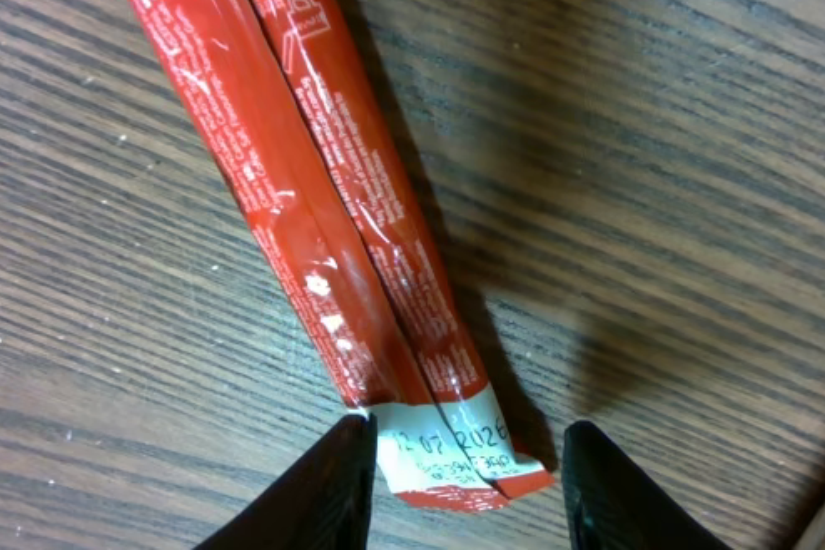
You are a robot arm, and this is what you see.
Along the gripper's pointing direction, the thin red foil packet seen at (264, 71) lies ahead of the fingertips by 0.8 centimetres.
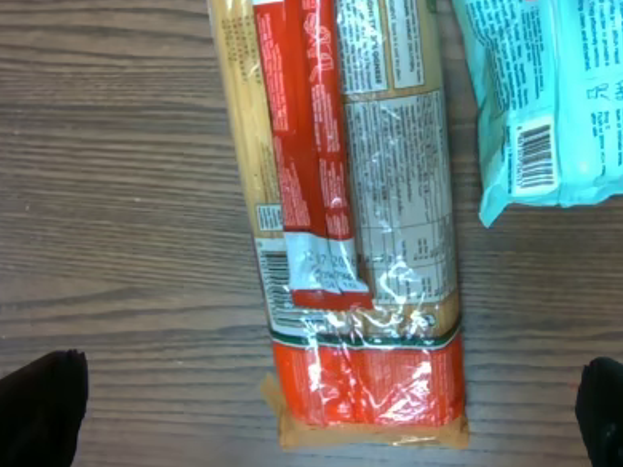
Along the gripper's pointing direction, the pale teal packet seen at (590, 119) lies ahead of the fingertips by 10.3 centimetres.
